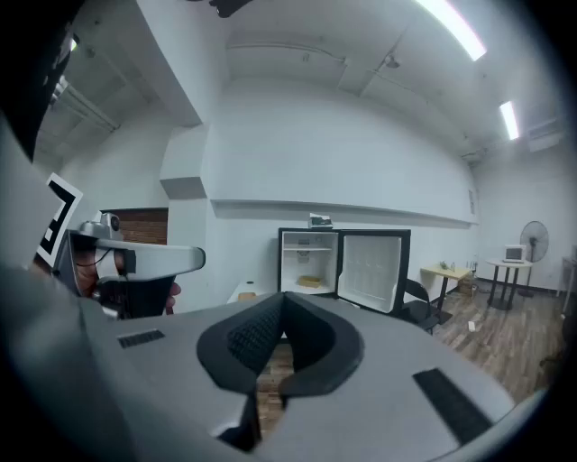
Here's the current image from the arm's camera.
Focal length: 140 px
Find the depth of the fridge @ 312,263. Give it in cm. 108.3
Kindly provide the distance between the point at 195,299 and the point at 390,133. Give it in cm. 285.5
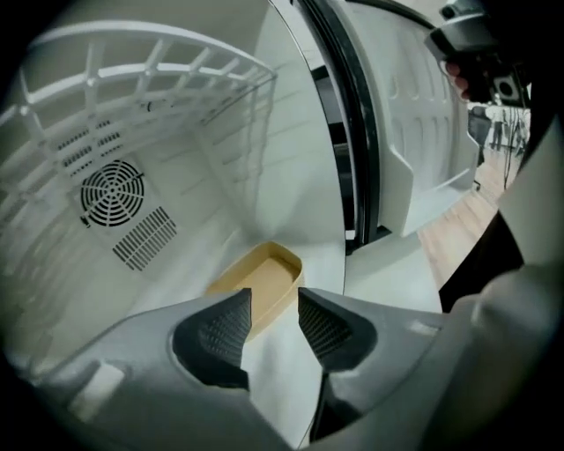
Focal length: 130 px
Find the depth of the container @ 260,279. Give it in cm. 23.1
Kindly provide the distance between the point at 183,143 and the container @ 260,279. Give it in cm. 27.8
